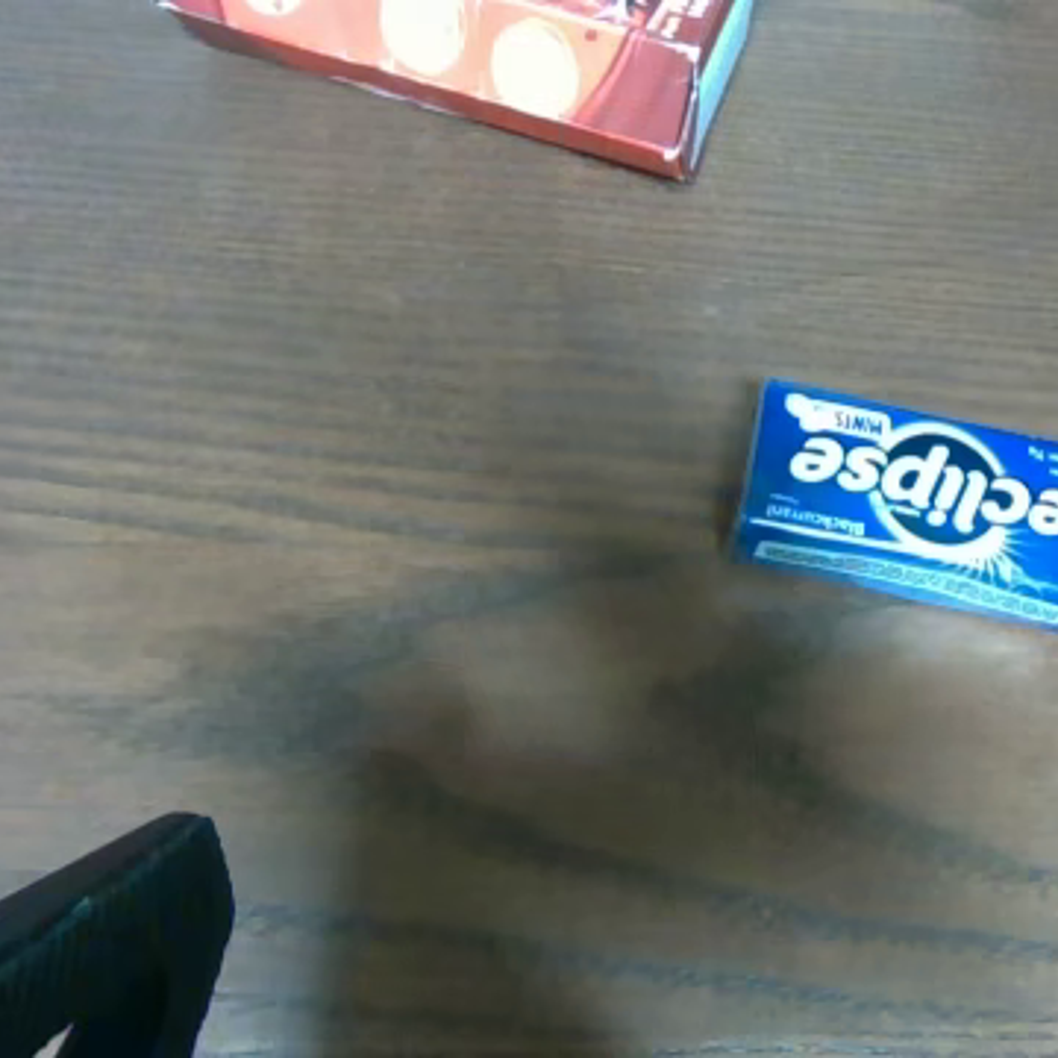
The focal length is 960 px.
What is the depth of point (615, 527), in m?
0.216
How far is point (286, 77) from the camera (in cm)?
26.0
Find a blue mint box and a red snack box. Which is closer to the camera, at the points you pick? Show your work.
Blue mint box: pixel (930, 509), depth ≈ 19.8 cm
Red snack box: pixel (598, 74), depth ≈ 22.7 cm
Comparison: 19.8 < 22.7
Closer to the camera: blue mint box
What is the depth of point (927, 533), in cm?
19.6
